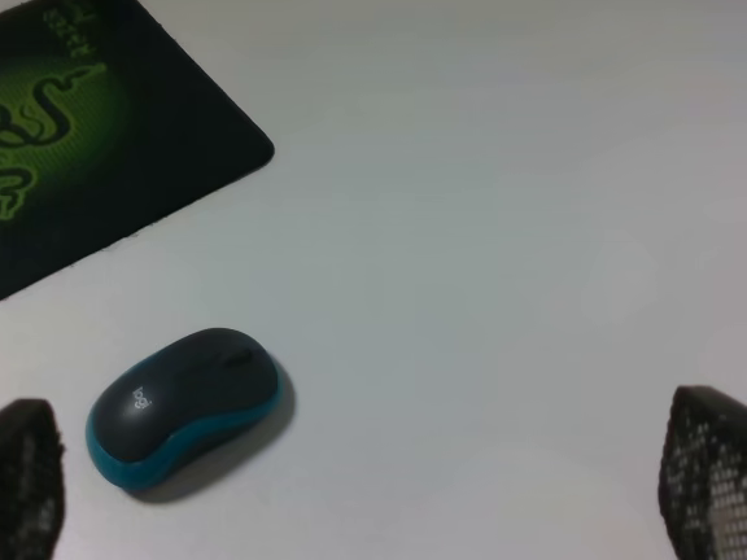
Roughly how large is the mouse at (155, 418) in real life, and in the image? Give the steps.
Actual span ≈ 9.7 cm
Edge pixels: (92, 457), (266, 351)
Apparent span = sqrt((266 - 92)^2 + (457 - 351)^2) = 204 px
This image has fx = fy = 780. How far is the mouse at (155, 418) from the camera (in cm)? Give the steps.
Depth = focal length * actual span / apparent span = 780 * 9.7 / 204 = 37.1 cm
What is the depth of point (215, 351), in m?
0.392
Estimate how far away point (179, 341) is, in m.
0.403
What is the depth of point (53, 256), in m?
0.477
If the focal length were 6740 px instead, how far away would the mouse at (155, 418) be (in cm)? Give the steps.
Depth = focal length * actual span / apparent span = 6740 * 9.7 / 204 = 320.5 cm
